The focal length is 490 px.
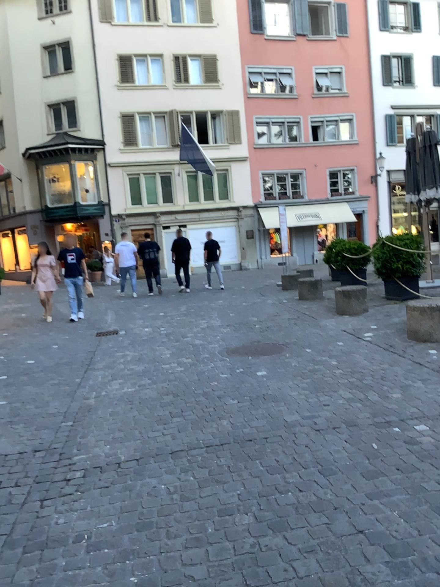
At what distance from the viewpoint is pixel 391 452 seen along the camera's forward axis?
2793mm

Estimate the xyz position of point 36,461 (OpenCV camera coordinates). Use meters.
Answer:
(-1.17, 1.12, 3.16)

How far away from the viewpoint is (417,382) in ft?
13.0

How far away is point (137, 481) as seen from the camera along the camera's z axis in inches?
107

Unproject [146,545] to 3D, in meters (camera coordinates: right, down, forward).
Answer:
(-0.31, 1.12, 2.13)

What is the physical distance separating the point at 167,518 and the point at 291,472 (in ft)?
2.34

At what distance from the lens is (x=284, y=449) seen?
2.94m

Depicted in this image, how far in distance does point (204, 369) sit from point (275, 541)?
2.95m

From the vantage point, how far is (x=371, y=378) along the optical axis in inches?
164

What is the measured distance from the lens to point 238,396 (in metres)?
4.02

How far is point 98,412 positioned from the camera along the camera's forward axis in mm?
3984

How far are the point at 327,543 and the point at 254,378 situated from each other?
2.49 metres

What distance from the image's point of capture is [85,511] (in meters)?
2.47

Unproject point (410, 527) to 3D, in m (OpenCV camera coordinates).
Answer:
(0.81, 1.02, 2.08)

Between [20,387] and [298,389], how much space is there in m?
2.77

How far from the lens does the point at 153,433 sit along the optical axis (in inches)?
134
